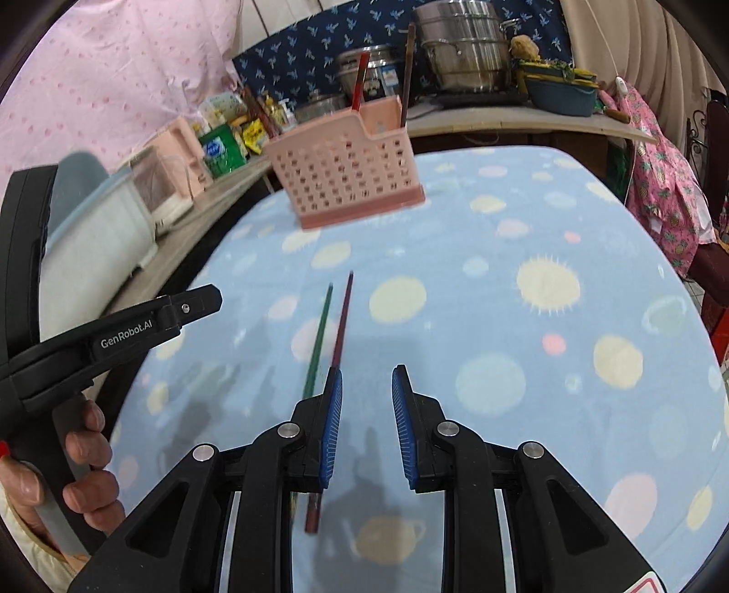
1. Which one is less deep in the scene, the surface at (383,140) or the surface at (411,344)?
The surface at (411,344)
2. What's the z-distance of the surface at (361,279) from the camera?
286 millimetres
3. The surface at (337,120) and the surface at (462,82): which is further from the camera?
The surface at (462,82)
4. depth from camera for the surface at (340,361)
227 millimetres
